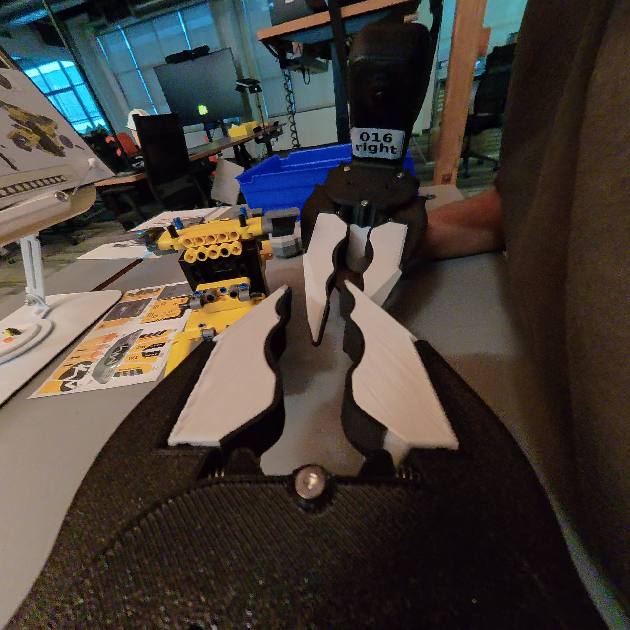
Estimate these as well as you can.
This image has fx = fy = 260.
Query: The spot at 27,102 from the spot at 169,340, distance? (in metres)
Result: 0.322
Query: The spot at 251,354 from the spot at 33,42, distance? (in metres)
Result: 8.481
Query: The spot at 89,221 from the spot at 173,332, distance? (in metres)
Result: 5.153
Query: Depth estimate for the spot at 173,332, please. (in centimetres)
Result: 30.5
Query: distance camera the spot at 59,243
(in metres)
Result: 3.335
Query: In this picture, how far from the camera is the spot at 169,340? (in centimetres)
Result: 29.5
